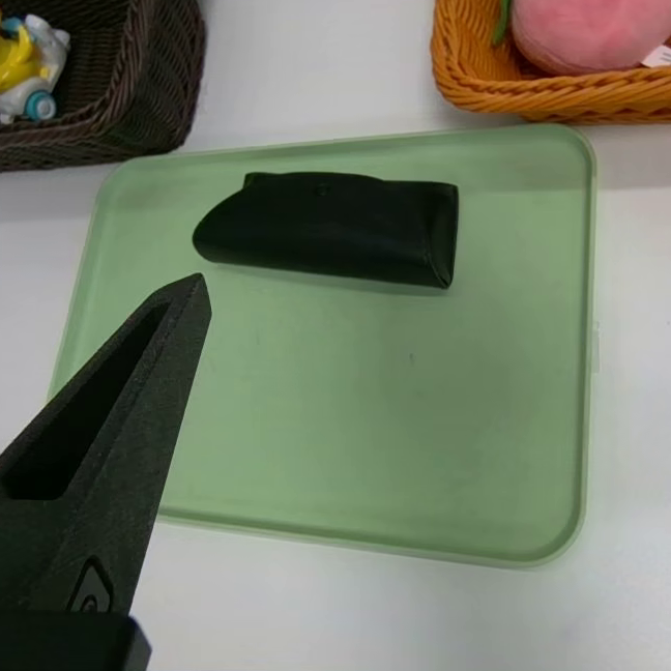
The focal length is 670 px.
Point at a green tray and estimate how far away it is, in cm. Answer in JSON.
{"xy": [387, 416], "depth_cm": 41.5}
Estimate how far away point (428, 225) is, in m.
0.41
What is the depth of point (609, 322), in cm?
39.2
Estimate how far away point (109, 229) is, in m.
0.53
